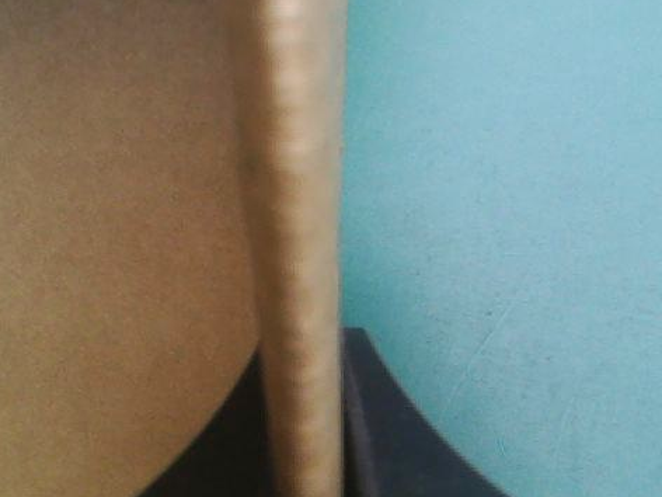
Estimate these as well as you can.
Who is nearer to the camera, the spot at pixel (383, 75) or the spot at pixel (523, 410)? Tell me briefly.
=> Looks like the spot at pixel (523, 410).
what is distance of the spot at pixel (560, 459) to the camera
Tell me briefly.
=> That's 31.5 cm.
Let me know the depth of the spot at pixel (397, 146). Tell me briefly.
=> That's 35.9 cm.
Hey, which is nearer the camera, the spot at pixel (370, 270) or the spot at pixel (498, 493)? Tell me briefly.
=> That's the spot at pixel (498, 493).
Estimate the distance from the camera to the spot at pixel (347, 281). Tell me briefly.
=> Its depth is about 34.2 cm.
